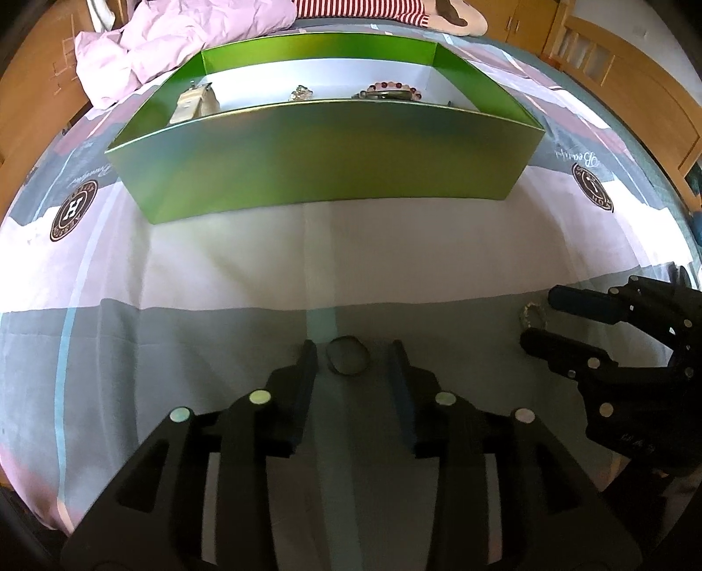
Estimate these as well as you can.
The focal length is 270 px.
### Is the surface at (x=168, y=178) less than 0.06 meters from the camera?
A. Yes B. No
B

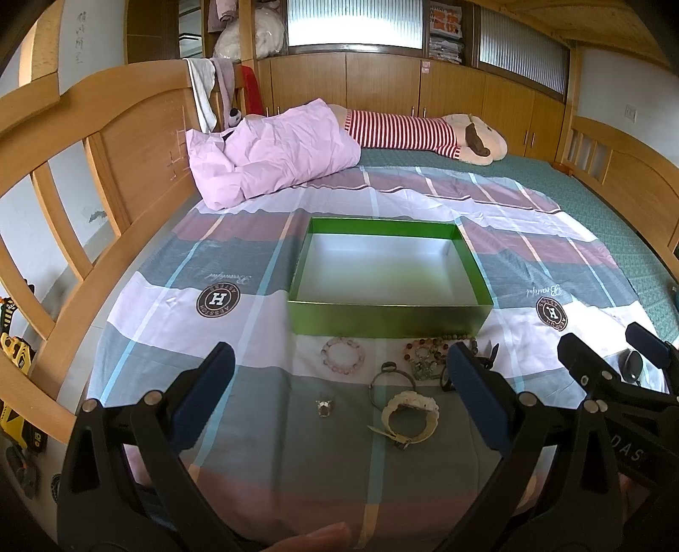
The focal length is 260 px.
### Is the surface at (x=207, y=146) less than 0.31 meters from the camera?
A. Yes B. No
B

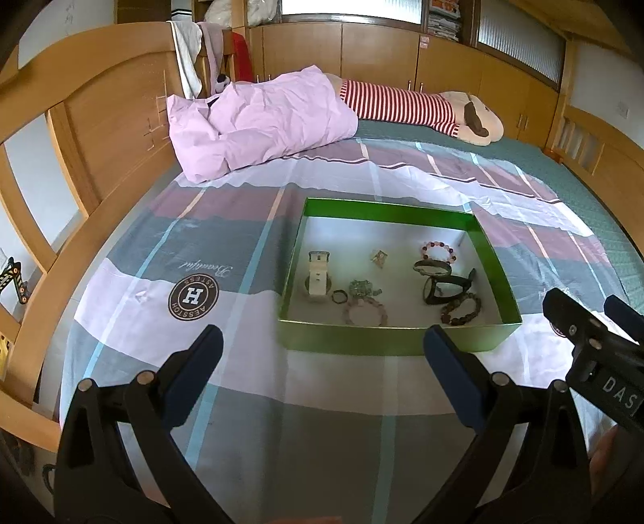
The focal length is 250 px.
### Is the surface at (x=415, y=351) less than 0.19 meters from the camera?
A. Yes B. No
B

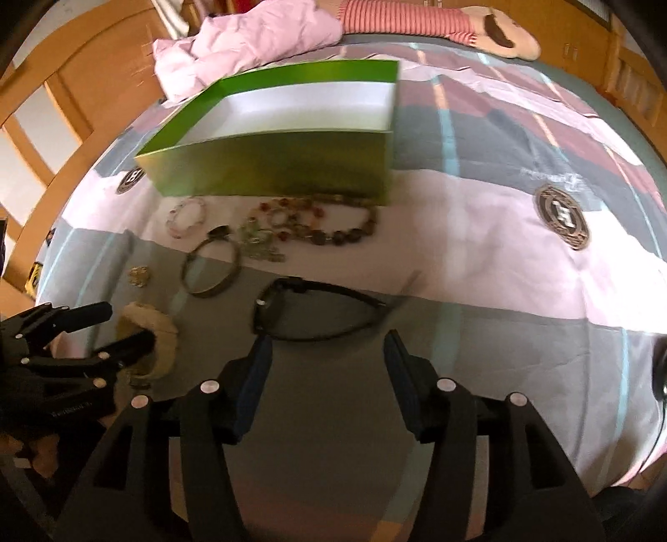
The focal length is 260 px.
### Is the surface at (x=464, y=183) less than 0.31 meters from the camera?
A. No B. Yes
B

